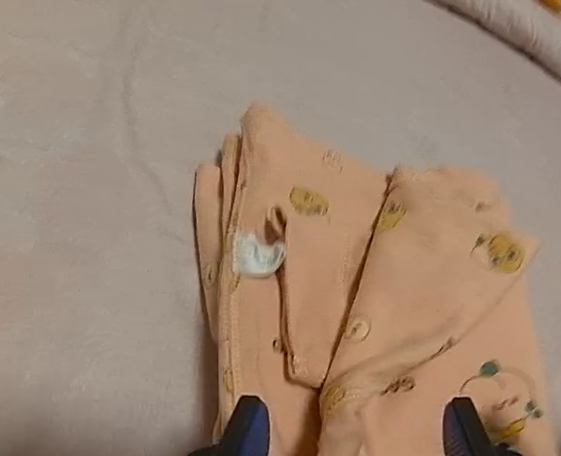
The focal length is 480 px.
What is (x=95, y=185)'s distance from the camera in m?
0.222

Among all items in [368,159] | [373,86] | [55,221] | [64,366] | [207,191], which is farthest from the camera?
[373,86]

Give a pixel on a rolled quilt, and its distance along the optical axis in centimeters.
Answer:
(516, 7), 56.6 centimeters

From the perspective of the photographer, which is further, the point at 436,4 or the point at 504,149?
the point at 436,4

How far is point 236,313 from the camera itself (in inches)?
7.42

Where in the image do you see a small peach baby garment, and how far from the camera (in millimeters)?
(360, 356), 178 millimeters

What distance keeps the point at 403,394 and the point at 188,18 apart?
311mm

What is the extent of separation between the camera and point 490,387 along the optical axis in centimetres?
19.4

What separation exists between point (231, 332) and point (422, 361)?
0.078 m

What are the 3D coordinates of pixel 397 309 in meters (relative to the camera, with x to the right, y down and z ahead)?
(0.049, 0.034, 0.194)

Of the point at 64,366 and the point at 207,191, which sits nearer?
the point at 64,366

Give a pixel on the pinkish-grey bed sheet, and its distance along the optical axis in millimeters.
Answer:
[10, 247], 186 millimeters

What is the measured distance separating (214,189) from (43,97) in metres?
0.121

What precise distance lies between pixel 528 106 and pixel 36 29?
499 millimetres

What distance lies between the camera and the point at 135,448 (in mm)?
155

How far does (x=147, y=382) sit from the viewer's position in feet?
0.567

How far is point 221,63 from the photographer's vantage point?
0.320 meters

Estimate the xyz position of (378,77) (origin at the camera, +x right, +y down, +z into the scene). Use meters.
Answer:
(0.079, -0.129, 0.388)

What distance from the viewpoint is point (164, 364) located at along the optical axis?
18.0 cm

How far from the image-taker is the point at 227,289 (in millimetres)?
194
